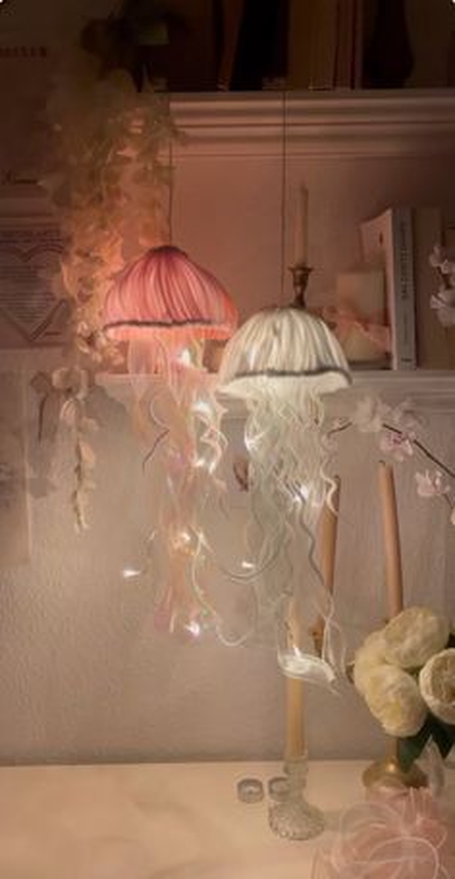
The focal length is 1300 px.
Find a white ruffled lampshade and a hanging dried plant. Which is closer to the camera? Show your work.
White ruffled lampshade: pixel (284, 353), depth ≈ 166.9 cm
Hanging dried plant: pixel (103, 216), depth ≈ 185.0 cm
Compare the depths: 166.9 < 185.0
Answer: white ruffled lampshade
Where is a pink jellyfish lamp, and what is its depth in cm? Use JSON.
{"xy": [178, 415], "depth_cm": 183.6}
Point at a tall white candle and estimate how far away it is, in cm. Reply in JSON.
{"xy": [301, 228], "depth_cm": 175.7}
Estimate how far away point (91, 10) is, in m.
1.979
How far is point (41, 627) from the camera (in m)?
2.042
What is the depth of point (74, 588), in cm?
203.4
